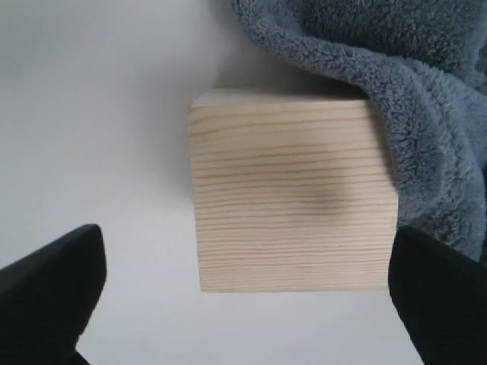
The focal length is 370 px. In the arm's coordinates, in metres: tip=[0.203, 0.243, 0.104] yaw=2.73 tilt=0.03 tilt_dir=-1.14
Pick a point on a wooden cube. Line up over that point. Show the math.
Wooden cube: pixel (293, 200)
Going straight down, the gripper lands at: (247, 225)
Error right in the picture ~ 0.018 m
Error up in the picture ~ 0.012 m
Picture right, in the arm's axes = (cos(yaw), sin(yaw)) = (cos(2.73), sin(2.73)) = (-0.916, 0.400)
Picture up, in the arm's axes = (-sin(yaw), cos(yaw)) = (-0.400, -0.916)
Move = error right * picture right + error up * picture up = 0.018 * (-0.916, 0.400) + 0.012 * (-0.400, -0.916) = (-0.021, -0.004) m
Goal = tip + move = (0.203, 0.243) + (-0.021, -0.004) = (0.182, 0.239) m
Distance to move = sqrt((-0.021)**2 + (-0.004)**2) = 0.021 m
Lined up before the move (within 0.02 m)? 0.021 >= 0.02, so no
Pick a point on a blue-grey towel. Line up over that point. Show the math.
Blue-grey towel: pixel (395, 61)
Going straight down, the gripper lands at: (247, 225)
Error right in the picture ~ 0.052 m
Error up in the picture ~ 0.064 m
Picture right, in the arm's axes = (cos(yaw), sin(yaw)) = (cos(2.73), sin(2.73)) = (-0.916, 0.400)
Picture up, in the arm's axes = (-sin(yaw), cos(yaw)) = (-0.400, -0.916)
Move = error right * picture right + error up * picture up = 0.052 * (-0.916, 0.400) + 0.064 * (-0.400, -0.916) = (-0.073, -0.038) m
Goal = tip + move = (0.203, 0.243) + (-0.073, -0.038) = (0.130, 0.205) m
Distance to move = sqrt((-0.073)**2 + (-0.038)**2) = 0.082 m
Lined up before the move (within 0.02 m)? 0.082 >= 0.02, so no
